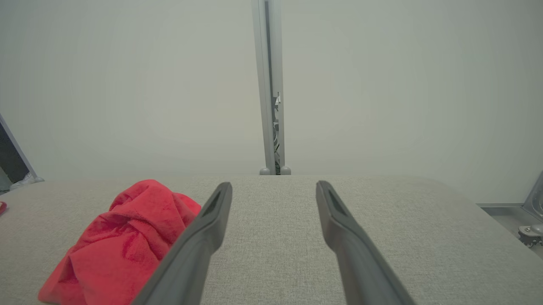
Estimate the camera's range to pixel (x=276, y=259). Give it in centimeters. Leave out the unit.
25.4
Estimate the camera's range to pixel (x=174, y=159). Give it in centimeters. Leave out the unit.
77.9
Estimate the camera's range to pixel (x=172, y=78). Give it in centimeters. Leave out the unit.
65.3
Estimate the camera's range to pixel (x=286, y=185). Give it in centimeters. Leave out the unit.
42.5
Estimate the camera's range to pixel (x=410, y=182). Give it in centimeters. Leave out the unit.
41.9
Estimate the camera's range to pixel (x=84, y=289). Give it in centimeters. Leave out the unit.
16.2
